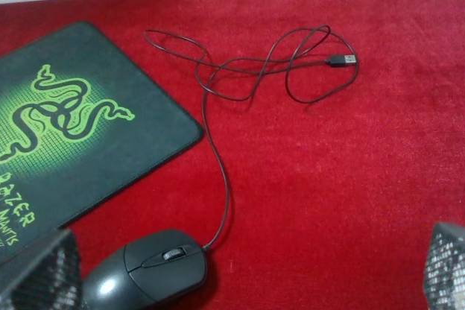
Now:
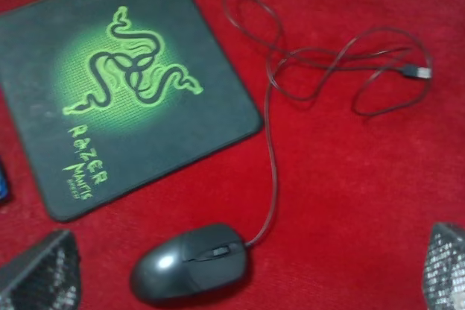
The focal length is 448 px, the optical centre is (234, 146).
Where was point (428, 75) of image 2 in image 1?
[354, 60]
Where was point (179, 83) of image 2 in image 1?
[110, 115]
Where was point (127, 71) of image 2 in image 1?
[53, 116]
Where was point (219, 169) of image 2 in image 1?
[163, 182]
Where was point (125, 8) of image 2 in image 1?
[48, 65]
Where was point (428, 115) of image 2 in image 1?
[366, 92]
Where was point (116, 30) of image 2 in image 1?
[41, 84]
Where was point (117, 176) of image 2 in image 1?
[46, 214]
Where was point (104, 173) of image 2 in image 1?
[31, 214]
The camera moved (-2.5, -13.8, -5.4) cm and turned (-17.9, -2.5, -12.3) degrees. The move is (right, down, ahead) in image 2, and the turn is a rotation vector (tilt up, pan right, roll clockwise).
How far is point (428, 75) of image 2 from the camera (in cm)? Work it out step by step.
Match in image 1: (354, 60)
Lens distortion: small
Corrected for the turn = (354, 60) rotated by (17.9, 2.5, 12.3) degrees = (424, -66)
Shift in y = -66 - 75 = -141 px
Pixels from centre = -66 - 146 = -212 px
Depth = (focal length * move down - pixels from centre * move ahead) / shift = (448 * (-13.8) - (-212) * (-5.4)) / (-141) = (-6182.4 - 1144.8) / (-141) = -7327.2 / (-141) = 52.0 cm
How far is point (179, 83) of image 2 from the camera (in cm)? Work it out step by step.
Match in image 1: (110, 115)
Lens distortion: small
Corrected for the turn = (110, 115) rotated by (17.9, 2.5, 12.3) degrees = (147, -58)
Shift in y = -58 - 83 = -141 px
Pixels from centre = -58 - 146 = -204 px
Depth = (focal length * move down - pixels from centre * move ahead) / shift = (448 * (-13.8) - (-204) * (-5.4)) / (-141) = (-6182.4 - 1101.6) / (-141) = -7284 / (-141) = 51.7 cm
